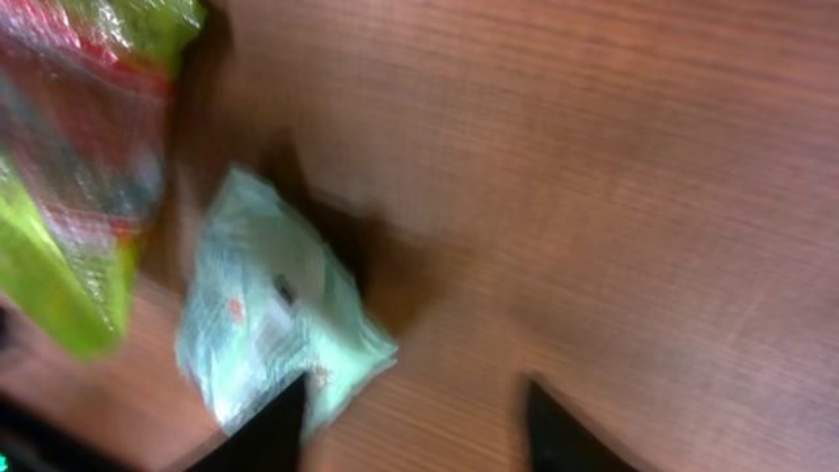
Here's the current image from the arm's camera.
**How far would my fingertips travel in a straight line to get to the pale green packet at pixel 275,323 in mm? No need to be exact. Return JSON.**
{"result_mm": 59}

